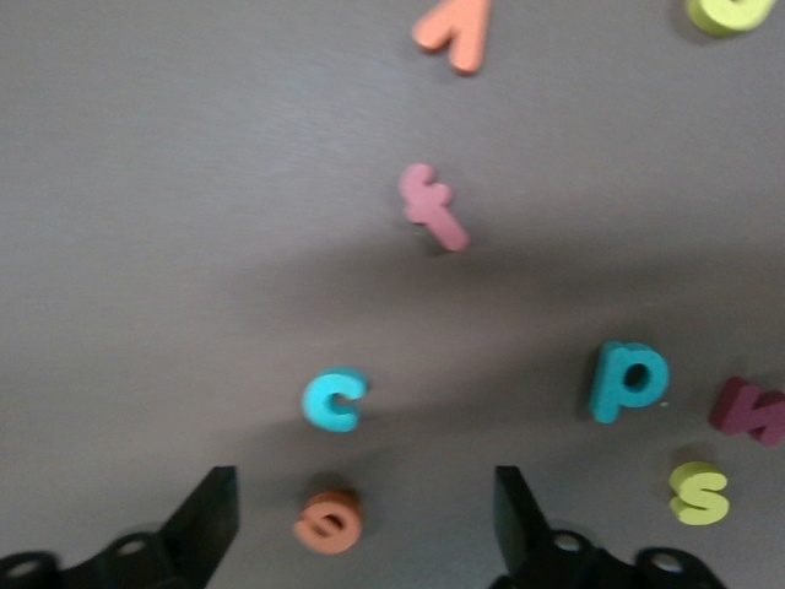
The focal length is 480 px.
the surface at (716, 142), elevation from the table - 0.0 cm.
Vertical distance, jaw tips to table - 3.0 cm.
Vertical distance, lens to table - 17.7 cm.
